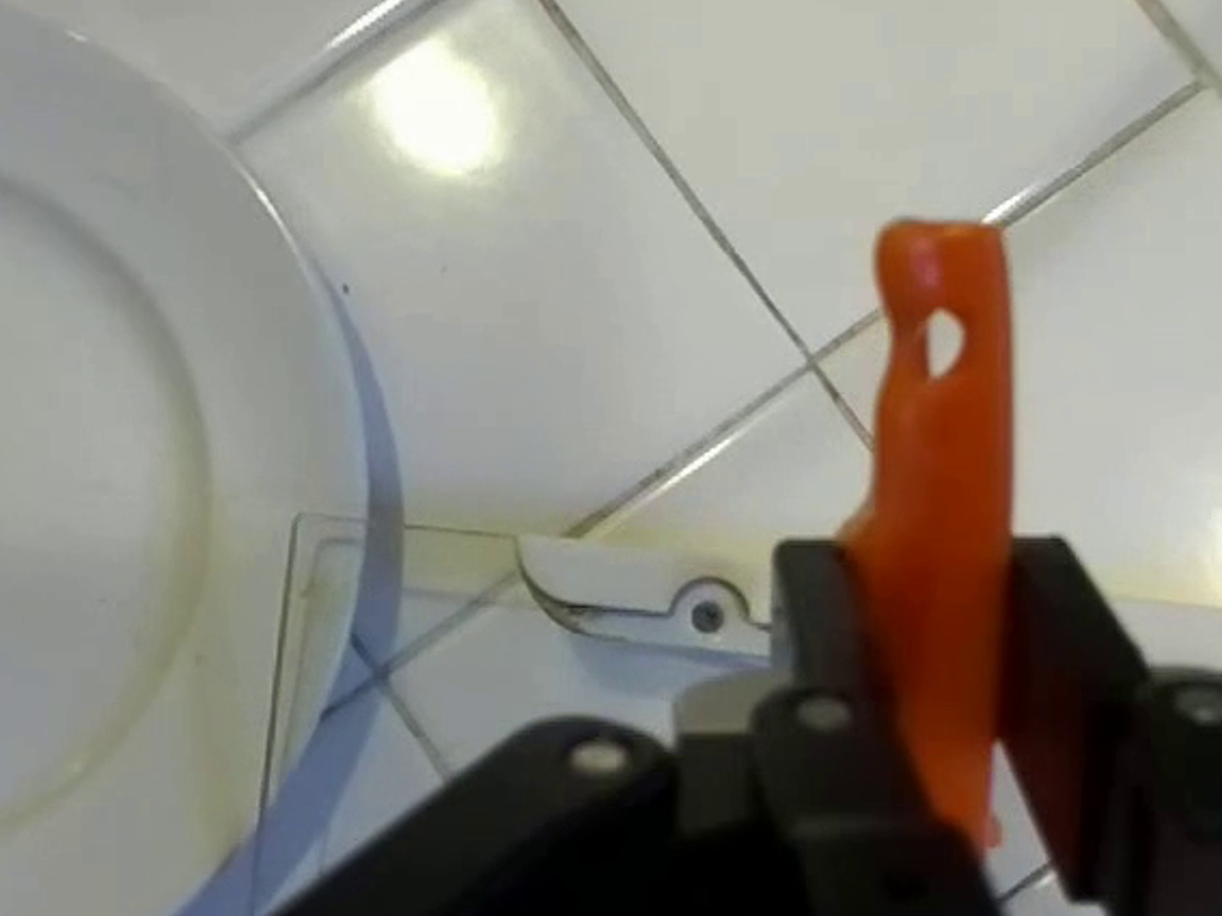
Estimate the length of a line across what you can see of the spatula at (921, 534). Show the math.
Physical size: about 1.7 cm
Endpoints: (844, 530), (1012, 539)
Size in the image = sqrt((1012 - 844)^2 + (539 - 530)^2) = 168 px
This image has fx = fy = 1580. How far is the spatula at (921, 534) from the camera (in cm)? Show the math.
Depth = focal length * physical size / size in the image = 1580 * 1.7 / 168 = 16.0 cm
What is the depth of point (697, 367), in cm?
33.3
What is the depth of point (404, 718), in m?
0.328
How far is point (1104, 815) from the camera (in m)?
0.138
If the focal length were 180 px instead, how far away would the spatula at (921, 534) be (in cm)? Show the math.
Depth = focal length * physical size / size in the image = 180 * 1.7 / 168 = 1.8 cm
